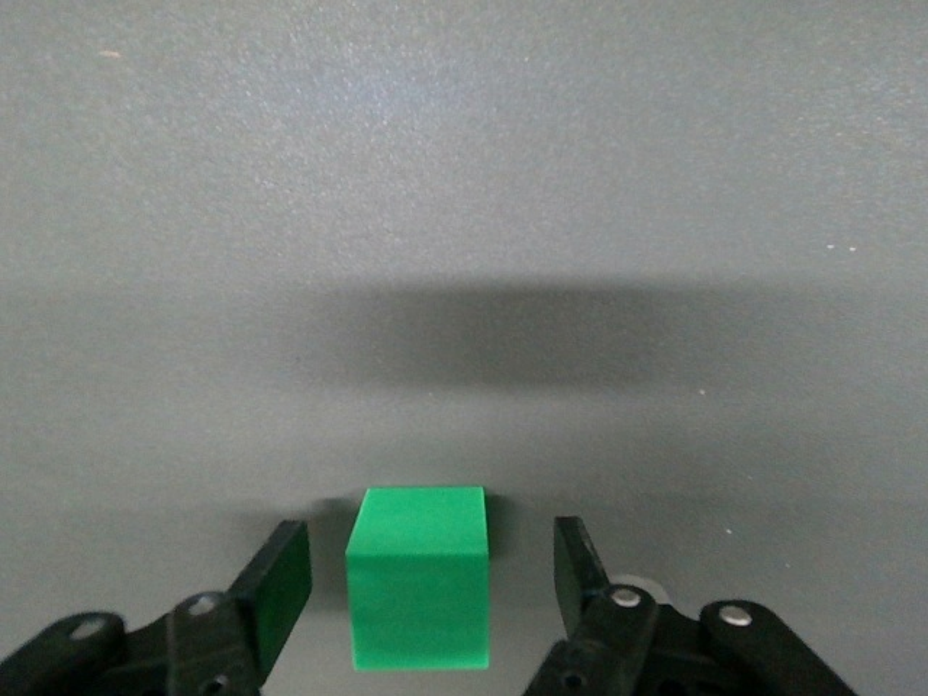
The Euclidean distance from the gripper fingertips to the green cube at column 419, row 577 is 31 millimetres.
